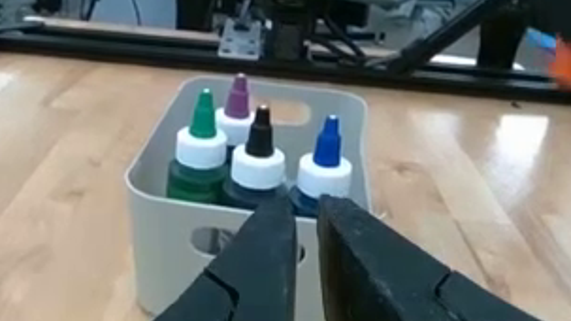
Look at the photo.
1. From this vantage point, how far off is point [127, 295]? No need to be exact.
about 361 mm
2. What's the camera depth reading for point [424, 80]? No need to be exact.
about 763 mm
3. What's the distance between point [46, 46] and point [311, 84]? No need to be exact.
about 334 mm
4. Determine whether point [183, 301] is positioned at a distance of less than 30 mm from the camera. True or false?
false
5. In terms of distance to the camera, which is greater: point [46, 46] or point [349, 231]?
point [46, 46]
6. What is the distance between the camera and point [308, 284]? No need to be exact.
about 322 mm
